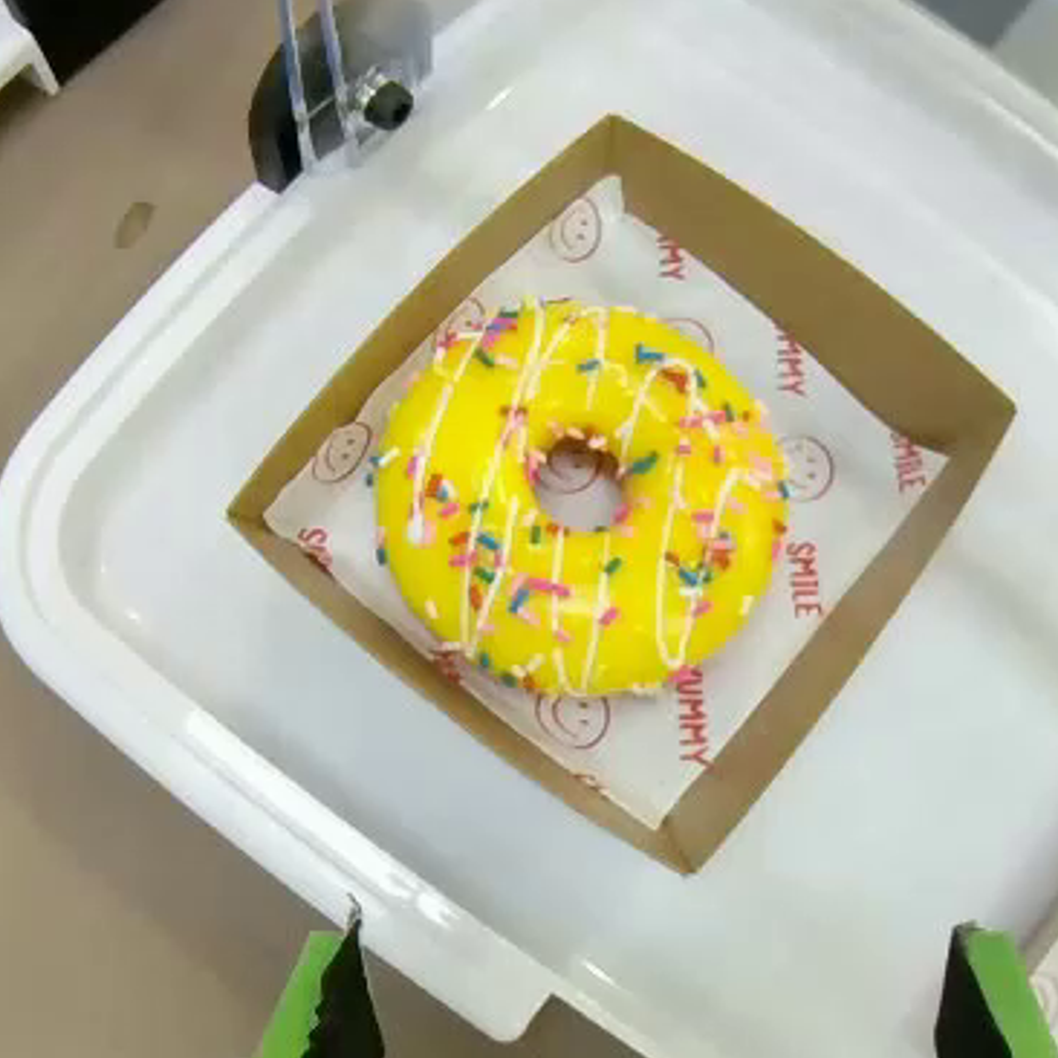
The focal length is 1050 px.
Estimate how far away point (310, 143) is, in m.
0.212
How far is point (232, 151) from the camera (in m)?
0.265
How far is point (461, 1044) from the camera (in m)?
0.236
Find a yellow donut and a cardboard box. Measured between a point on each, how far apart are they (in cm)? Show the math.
Yellow donut: at (559, 611), depth ≈ 21.5 cm
Cardboard box: at (874, 345), depth ≈ 24.9 cm
Difference in the image plane ≈ 10.2 cm
Depth difference = 24.9 - 21.5 = 3.4 cm
Distance = sqrt(difference in the image plane^2 + depth difference^2) = sqrt(10.2^2 + 3.4^2) = 10.8 cm
